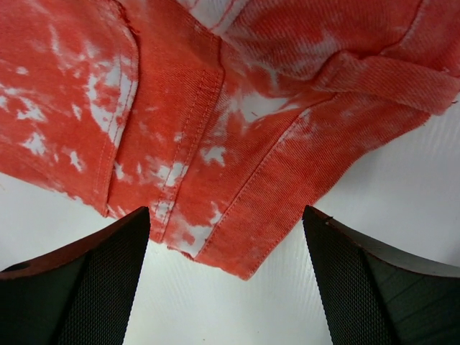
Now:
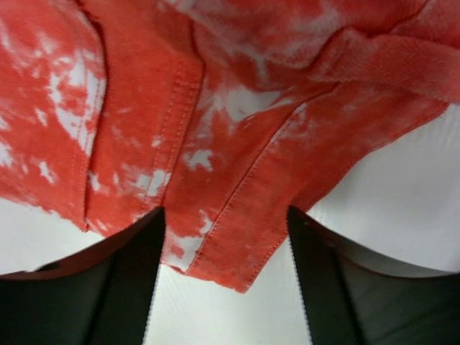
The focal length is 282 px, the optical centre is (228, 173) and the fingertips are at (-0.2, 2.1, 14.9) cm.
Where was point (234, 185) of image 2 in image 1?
[243, 180]
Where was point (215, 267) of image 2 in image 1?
[222, 255]
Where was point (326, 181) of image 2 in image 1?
[326, 179]
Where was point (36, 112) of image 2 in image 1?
[72, 107]
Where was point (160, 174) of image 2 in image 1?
[179, 166]
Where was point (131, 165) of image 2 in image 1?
[153, 157]
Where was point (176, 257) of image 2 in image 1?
[187, 244]
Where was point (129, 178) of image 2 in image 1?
[151, 169]
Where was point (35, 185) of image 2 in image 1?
[64, 172]
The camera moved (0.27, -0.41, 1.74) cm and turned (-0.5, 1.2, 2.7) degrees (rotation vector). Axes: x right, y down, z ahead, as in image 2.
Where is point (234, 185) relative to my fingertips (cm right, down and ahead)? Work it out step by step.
Same point in image 1: (243, 180)
Lens distortion: small
Without the rotation = (243, 180) rotated by (0.5, -1.2, -2.7) degrees = (237, 177)
Shift in y = 177 − 185 = -8 px, too small to triangulate
Depth ≈ 14.3 cm
Right of the camera = (x − centre x) × depth ÷ focal length = (234 − 228) × 14.3 ÷ 282 = 0.3 cm
Down from the camera = (y − centre y) × depth ÷ focal length = (185 − 173) × 14.3 ÷ 282 = 0.6 cm
From the fingertips = (right, down, depth) − fingertips = (0.3, 0.6, 14.3) − (-0.2, 2.1, 14.9) = (0.5, -1.5, -0.6) cm
Would closing now pinch that exact spot? maybe
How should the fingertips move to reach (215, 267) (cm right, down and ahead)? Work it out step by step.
Same point in image 1: (222, 255)
Lens distortion: small
Without the rotation = (222, 255) rotated by (0.5, -1.2, -2.7) degrees = (220, 253)
Shift in y = 253 − 267 = -14 px
Pixels from centre = 253 − 173 = 80 px
Depth = (focal length × move down − pixels from centre × move ahead) ÷ shift = (282 × (-0.41) − 80 × 1.74) ÷ (-14) = (-115.62 − 139.2) ÷ (-14) = -254.82 ÷ (-14) = 18.2 cm
Right of the camera = (x − centre x) × depth ÷ focal length = (215 − 228) × 18.2 ÷ 282 = -0.8 cm
Down from the camera = (y − centre y) × depth ÷ focal length = (267 − 173) × 18.2 ÷ 282 = 6.1 cm
From the fingertips = (right, down, depth) − fingertips = (-0.8, 6.1, 18.2) − (-0.2, 2.1, 14.9) = (-0.6, 4.0, 3.3) cm
Would closing now pinch that exact spot? no
